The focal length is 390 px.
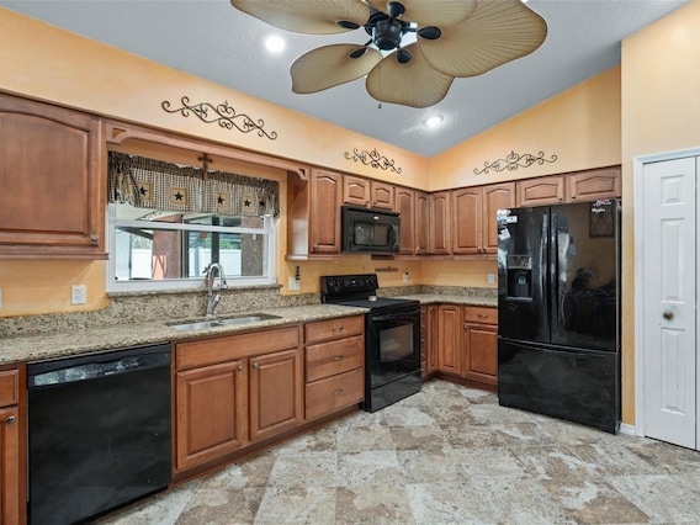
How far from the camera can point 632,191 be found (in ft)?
9.35

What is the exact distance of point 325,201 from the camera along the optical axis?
3499mm

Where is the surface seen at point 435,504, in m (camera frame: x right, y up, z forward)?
(0.47, -1.32, 2.10)

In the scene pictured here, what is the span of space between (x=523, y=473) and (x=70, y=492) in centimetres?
245

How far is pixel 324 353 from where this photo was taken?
3035 mm

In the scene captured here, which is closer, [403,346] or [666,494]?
[666,494]

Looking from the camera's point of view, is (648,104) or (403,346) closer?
(648,104)

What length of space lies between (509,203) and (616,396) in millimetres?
1987

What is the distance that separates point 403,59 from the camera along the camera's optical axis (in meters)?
1.72

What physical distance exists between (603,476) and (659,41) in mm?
3031

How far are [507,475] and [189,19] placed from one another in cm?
330

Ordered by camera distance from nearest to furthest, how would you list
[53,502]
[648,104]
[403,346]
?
1. [53,502]
2. [648,104]
3. [403,346]

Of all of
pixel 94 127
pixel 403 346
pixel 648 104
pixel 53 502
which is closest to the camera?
pixel 53 502

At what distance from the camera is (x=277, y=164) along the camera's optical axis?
10.5 ft

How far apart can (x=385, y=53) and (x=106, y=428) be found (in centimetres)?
248

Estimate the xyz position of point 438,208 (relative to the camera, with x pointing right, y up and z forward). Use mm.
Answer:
(1055, 640, 4575)

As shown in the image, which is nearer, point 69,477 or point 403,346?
point 69,477

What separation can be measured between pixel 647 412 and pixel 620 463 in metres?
0.61

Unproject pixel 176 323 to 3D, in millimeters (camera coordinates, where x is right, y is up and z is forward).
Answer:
(-1175, -415, 2685)

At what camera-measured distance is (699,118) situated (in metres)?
2.56

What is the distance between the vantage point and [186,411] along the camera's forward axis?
2.30 metres

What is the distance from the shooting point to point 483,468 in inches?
95.6

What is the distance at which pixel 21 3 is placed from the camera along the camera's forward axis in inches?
79.5
